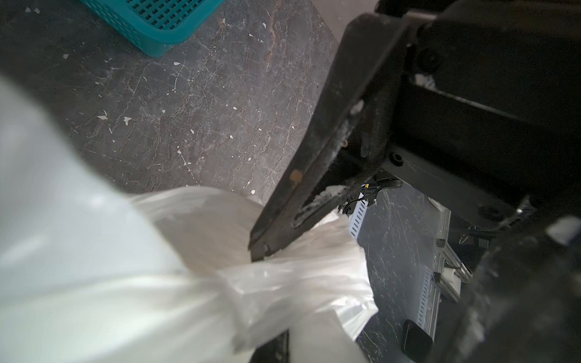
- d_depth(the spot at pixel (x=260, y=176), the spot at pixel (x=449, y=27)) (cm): 33.2
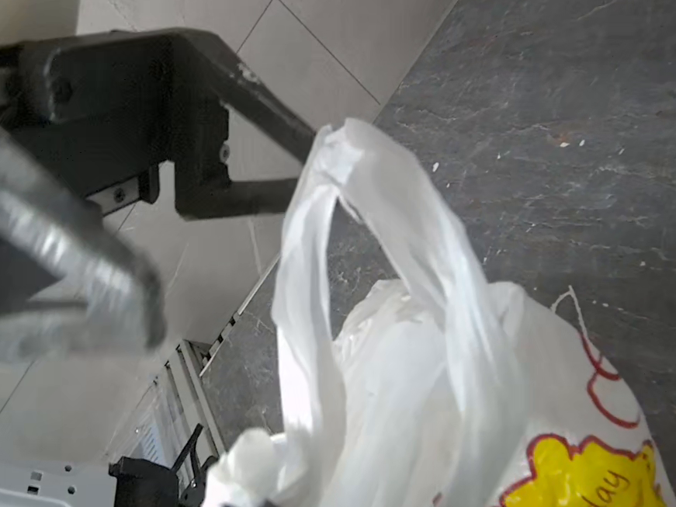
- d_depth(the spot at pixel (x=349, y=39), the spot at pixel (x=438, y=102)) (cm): 9.3
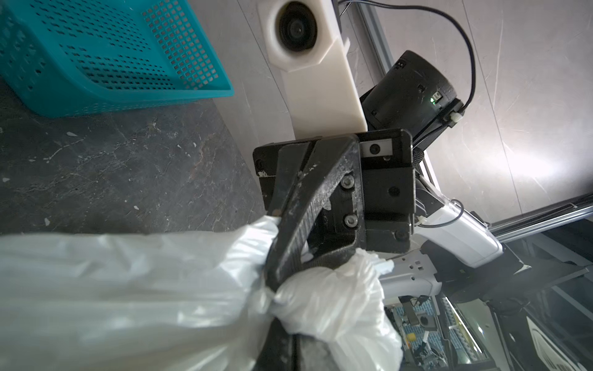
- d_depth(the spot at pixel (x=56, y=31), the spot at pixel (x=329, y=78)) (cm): 15.5
